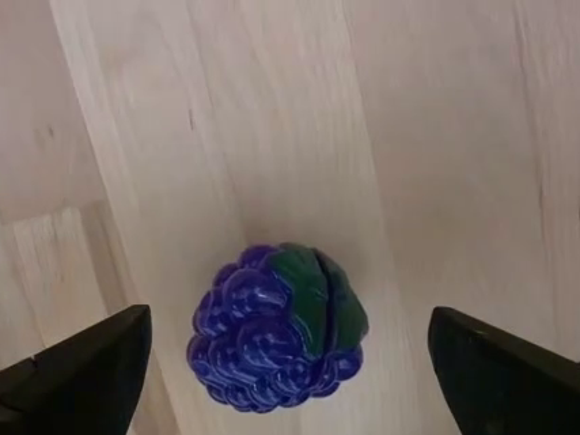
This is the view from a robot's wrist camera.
the green leaf cap measured length: 3.3 cm
distance camera to the green leaf cap: 11.4 cm
